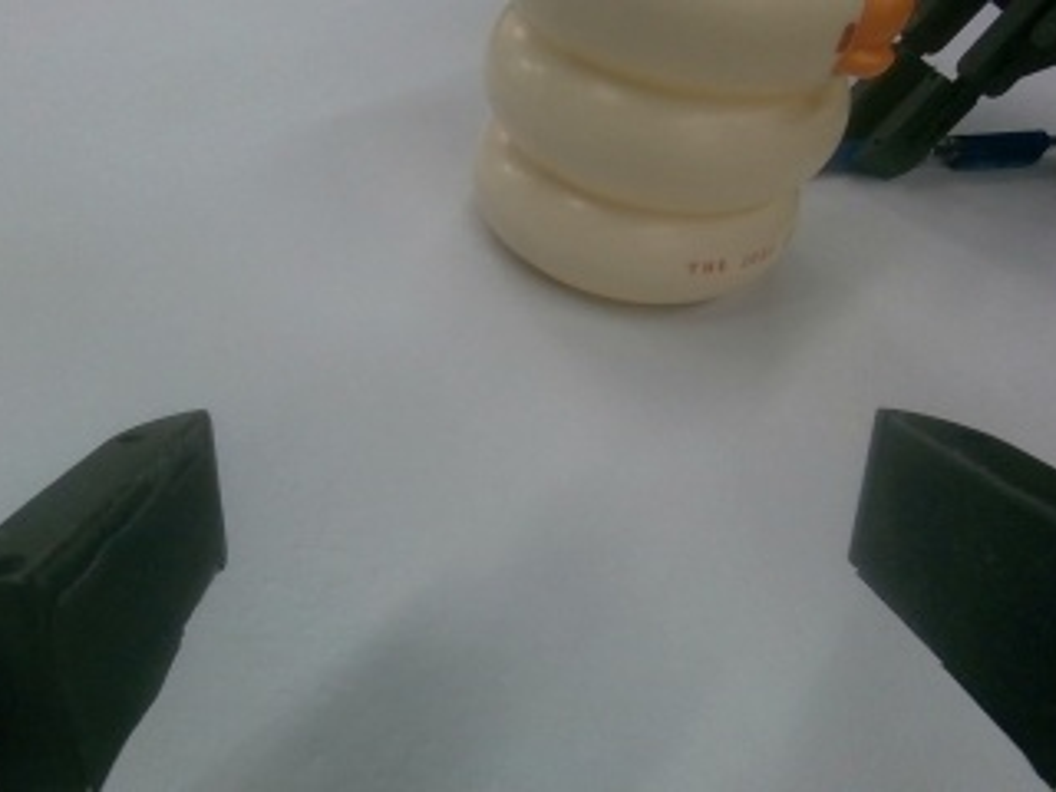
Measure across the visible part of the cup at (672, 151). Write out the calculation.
Physical span ≈ 9.6 cm
Endpoints: (480, 151), (829, 151)
Span in the image = 829 − 480 = 349 px
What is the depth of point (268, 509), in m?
0.16
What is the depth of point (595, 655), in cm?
14.5
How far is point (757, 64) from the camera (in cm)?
15.6
